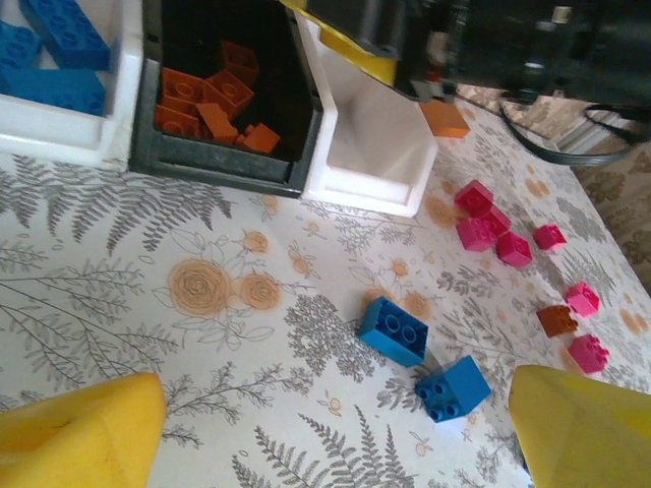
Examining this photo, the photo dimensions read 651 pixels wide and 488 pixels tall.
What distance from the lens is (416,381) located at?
1.002ft

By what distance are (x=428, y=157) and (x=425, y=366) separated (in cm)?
17.9

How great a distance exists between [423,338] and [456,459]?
89mm

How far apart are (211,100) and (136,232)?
0.132m

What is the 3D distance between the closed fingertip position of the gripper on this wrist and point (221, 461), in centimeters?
15.2

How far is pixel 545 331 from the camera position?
437mm

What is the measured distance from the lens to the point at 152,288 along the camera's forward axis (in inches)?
9.29

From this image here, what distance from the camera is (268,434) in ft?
0.746

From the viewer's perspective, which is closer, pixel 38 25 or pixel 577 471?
pixel 577 471

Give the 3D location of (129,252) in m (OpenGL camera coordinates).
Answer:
(-0.121, -0.005, -0.240)

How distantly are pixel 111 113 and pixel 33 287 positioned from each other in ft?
0.339

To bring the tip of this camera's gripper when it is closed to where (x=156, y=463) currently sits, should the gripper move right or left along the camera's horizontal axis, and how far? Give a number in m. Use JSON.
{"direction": "left", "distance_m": 0.087}

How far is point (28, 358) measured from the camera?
188 millimetres

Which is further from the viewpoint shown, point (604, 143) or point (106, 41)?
point (604, 143)

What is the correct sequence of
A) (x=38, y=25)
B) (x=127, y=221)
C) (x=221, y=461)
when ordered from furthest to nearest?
(x=38, y=25) → (x=127, y=221) → (x=221, y=461)

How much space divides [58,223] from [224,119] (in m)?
0.129

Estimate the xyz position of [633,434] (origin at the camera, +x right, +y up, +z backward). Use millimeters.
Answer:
(48, -30, -62)

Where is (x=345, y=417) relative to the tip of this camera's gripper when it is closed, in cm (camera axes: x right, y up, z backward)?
(0.9, -7.9, -16.5)

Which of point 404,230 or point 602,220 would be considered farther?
point 602,220

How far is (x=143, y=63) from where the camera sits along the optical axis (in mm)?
220

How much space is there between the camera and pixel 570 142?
0.832 m

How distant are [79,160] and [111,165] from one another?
0.016 metres

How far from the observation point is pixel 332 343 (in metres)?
0.283

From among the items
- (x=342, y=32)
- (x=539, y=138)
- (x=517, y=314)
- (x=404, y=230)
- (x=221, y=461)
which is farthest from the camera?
(x=539, y=138)

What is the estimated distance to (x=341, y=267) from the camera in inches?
12.81

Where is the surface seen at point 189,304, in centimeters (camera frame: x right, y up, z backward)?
(-8.6, -3.7, -24.3)

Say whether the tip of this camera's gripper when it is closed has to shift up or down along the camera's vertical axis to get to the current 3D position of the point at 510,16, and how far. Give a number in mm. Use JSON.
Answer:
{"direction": "up", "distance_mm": 139}
